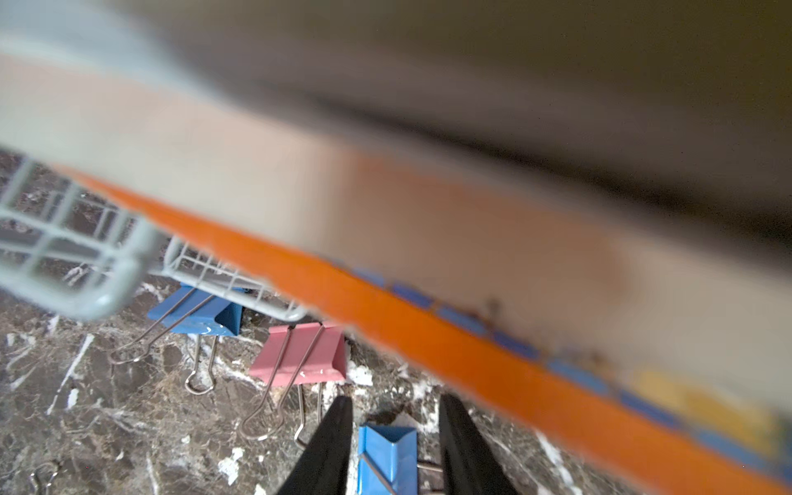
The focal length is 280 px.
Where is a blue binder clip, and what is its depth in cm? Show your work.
Location: (387, 453)
Edge pixels: (359, 459), (417, 459)
Span in pixels = 417 − 359 = 58 px
Real span ≈ 3.2 cm
Depth = focal length × real span / span in pixels = 280 × 3.2 / 58 = 15.4 cm
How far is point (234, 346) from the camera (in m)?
0.19
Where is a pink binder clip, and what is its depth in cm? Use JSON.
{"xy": [299, 355], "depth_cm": 16.2}
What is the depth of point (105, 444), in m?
0.19
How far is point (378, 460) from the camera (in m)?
0.15
